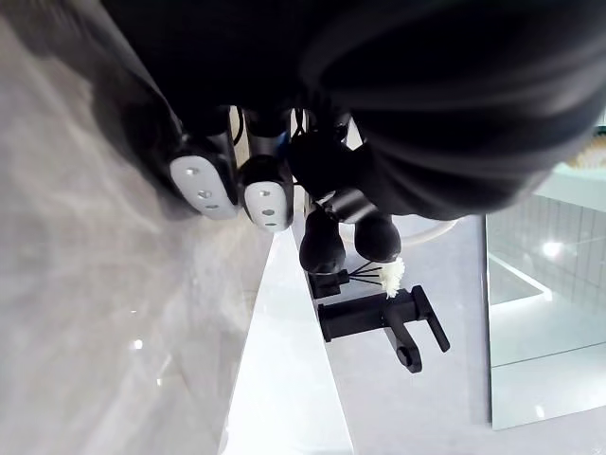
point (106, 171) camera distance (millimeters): 73
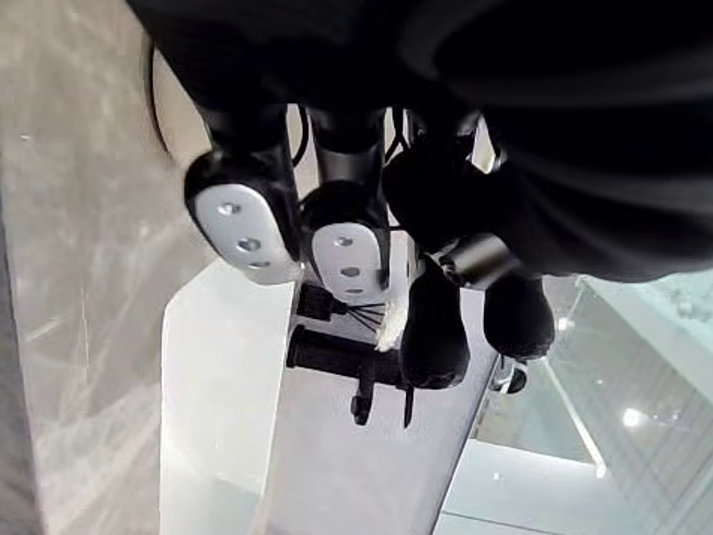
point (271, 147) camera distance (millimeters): 96
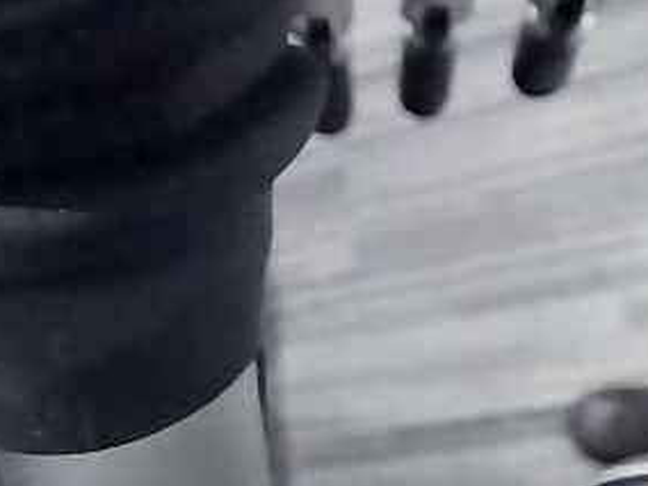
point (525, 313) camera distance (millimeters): 564
